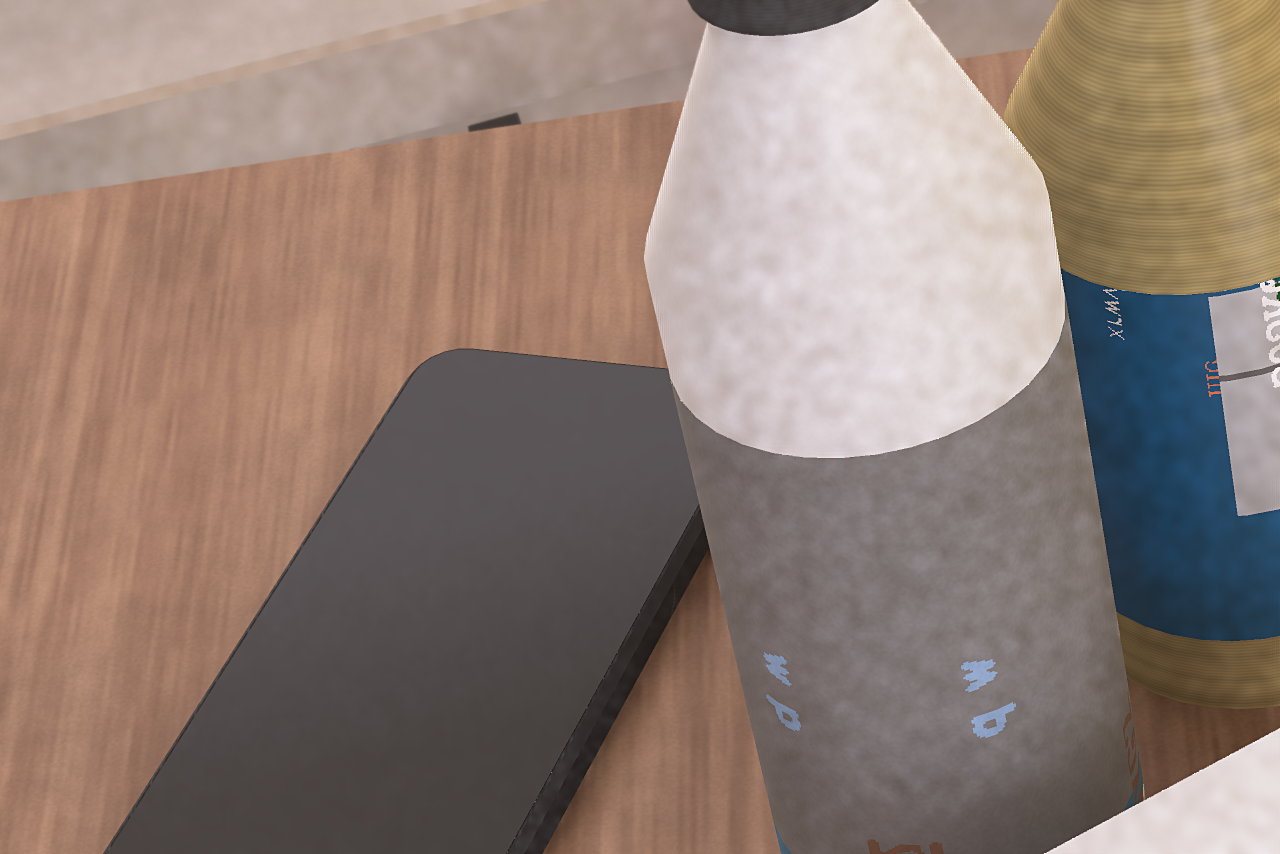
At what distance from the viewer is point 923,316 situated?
600mm

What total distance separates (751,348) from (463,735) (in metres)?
0.152

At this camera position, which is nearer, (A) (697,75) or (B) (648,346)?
(A) (697,75)

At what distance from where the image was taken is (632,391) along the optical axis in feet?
2.624

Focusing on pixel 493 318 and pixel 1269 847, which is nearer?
pixel 1269 847

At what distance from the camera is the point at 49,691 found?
0.778 m

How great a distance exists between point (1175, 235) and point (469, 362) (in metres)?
0.192

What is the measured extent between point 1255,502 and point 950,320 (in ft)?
0.353

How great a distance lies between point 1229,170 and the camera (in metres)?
0.655

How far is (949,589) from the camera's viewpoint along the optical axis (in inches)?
24.72

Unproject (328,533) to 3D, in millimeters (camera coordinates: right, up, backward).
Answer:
(-55, -19, -785)

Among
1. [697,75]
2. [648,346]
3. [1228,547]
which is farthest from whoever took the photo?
[648,346]

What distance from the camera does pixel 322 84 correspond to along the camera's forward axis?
6.640 ft

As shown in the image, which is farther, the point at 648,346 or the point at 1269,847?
the point at 648,346

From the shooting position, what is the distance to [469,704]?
742 mm

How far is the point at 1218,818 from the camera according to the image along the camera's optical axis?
624 mm

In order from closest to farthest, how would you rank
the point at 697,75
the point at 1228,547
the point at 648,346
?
the point at 697,75, the point at 1228,547, the point at 648,346

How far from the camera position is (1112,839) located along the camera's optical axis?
2.049 ft

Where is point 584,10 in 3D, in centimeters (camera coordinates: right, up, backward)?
(-2.5, 19.0, -202.4)

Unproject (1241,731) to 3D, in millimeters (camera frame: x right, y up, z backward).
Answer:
(97, -49, -715)

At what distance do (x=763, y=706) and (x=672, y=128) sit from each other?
0.786 feet

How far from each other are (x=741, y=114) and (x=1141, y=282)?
0.317 ft

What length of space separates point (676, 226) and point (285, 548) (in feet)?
0.669
